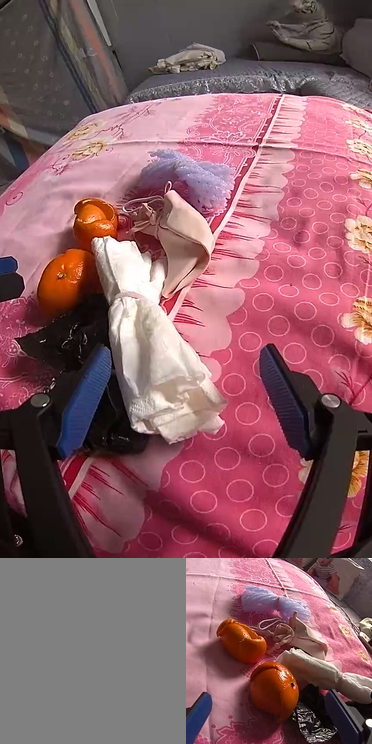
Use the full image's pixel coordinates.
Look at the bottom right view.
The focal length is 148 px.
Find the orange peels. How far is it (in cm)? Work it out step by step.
Location: (242, 643)
Endpoints: (219, 625), (262, 657)
Apparent span = √((262 − 219)² + (657 − 625)²) = 54 px
Real span ≈ 6.7 cm
Distance = focal length × real span ÷ apparent span = 148 × 6.7 ÷ 54 = 18.4 cm
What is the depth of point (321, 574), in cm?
101.0
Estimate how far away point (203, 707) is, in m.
0.098
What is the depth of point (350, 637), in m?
0.326
